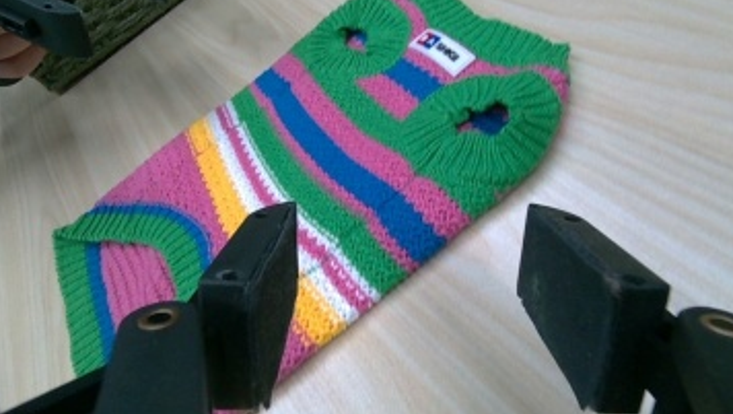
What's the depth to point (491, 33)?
21.7 cm

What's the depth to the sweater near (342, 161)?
20.7 cm

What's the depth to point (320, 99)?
23.4 cm

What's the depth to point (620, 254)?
7.8 cm

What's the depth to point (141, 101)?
31.6 cm

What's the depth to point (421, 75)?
22.0 cm

